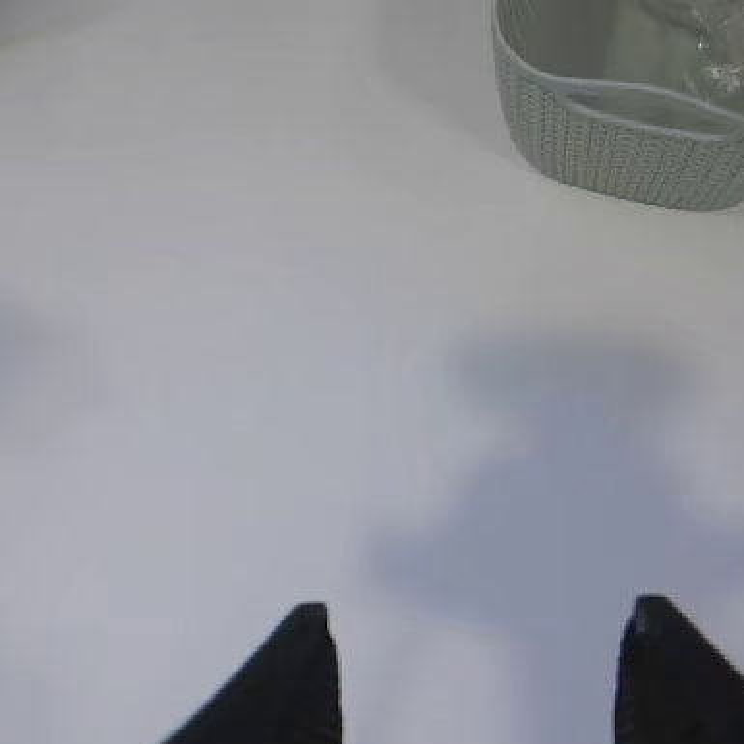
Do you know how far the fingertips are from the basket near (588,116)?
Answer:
310 millimetres
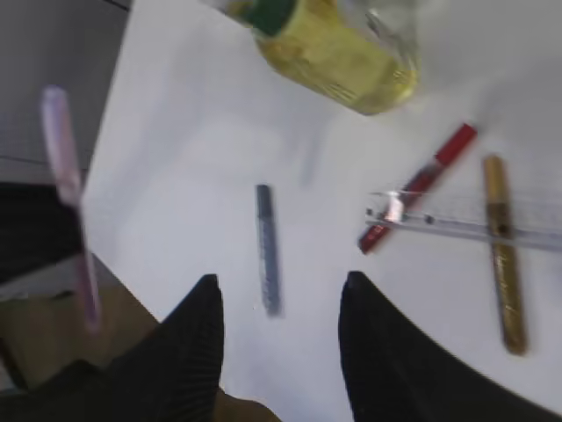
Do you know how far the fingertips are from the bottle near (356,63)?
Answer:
219 millimetres
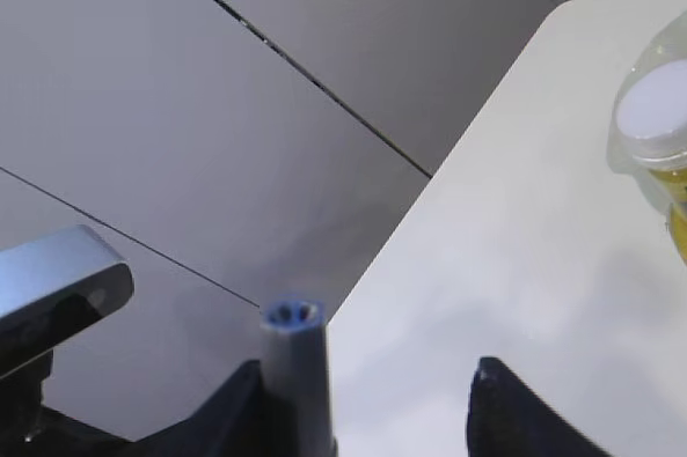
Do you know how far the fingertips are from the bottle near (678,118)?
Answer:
166 millimetres
